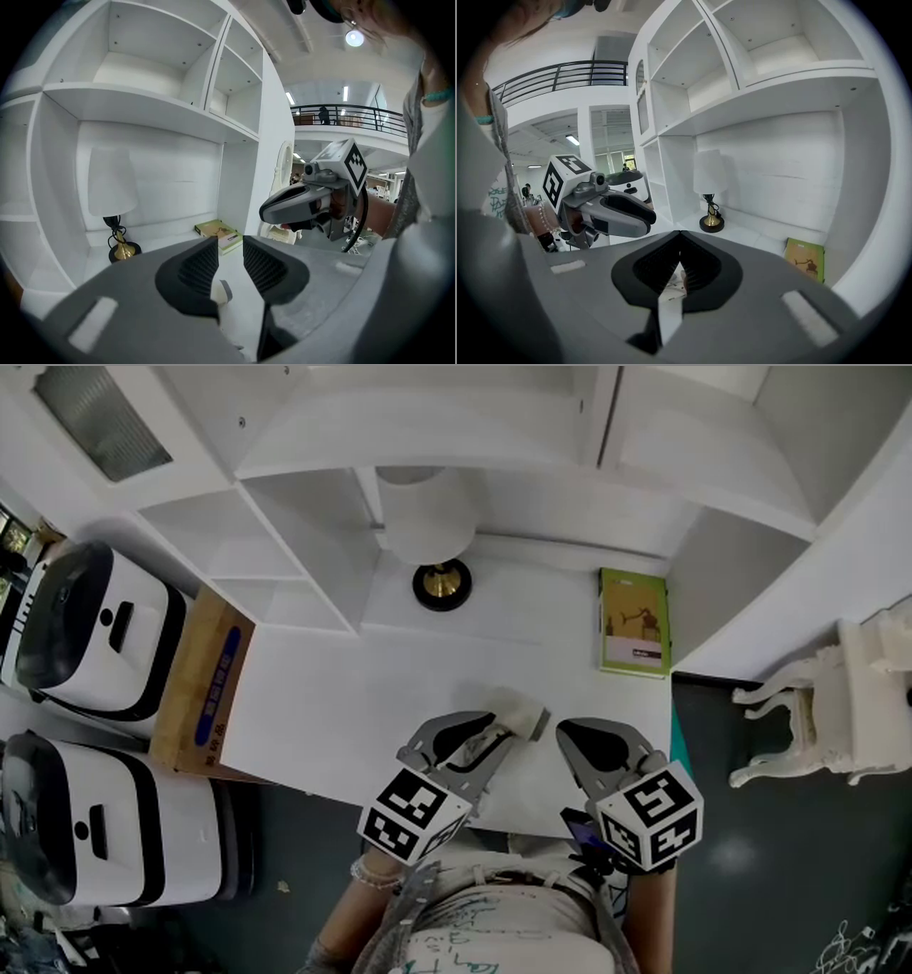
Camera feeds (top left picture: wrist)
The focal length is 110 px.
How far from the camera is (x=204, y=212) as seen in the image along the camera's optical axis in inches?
24.56

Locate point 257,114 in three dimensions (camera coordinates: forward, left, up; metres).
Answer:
(0.432, -0.132, 0.319)

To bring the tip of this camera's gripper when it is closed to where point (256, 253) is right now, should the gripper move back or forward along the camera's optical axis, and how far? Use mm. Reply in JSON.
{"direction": "back", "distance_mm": 28}

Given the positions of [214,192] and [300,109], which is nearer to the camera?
[214,192]

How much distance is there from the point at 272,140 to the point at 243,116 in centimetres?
70.7

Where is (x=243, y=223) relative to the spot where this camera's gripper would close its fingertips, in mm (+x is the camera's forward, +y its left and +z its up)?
(416, -74, -147)

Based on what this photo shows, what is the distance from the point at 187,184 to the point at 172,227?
232mm

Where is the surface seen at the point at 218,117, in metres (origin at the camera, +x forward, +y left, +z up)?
(0.283, 0.028, 0.195)

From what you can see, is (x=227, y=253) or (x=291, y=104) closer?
(x=227, y=253)

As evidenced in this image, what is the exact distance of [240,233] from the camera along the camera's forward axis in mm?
543

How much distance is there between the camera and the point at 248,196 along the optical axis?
501 millimetres

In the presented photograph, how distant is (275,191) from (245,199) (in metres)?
0.894

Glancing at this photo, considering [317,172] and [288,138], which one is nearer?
[317,172]

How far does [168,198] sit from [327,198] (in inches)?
21.51

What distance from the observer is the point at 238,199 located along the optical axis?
54.8 cm

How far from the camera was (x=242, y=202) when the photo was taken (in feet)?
1.735

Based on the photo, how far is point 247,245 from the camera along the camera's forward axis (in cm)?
9.5

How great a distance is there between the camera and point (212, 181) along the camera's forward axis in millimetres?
625

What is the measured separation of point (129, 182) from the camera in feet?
0.797

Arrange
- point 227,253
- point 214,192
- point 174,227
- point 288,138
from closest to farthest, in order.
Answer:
point 227,253
point 174,227
point 214,192
point 288,138

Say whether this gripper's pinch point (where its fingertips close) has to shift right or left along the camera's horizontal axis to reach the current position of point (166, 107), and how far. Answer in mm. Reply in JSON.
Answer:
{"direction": "left", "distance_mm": 157}

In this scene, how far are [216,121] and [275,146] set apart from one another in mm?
1028

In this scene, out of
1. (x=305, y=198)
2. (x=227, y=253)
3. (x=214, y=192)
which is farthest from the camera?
(x=214, y=192)

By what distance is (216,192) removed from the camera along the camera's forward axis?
65.8 centimetres

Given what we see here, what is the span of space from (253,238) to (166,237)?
51.3 centimetres

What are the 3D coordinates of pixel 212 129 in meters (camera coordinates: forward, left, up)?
(0.368, 0.056, 0.202)

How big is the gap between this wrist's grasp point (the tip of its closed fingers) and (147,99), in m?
0.300
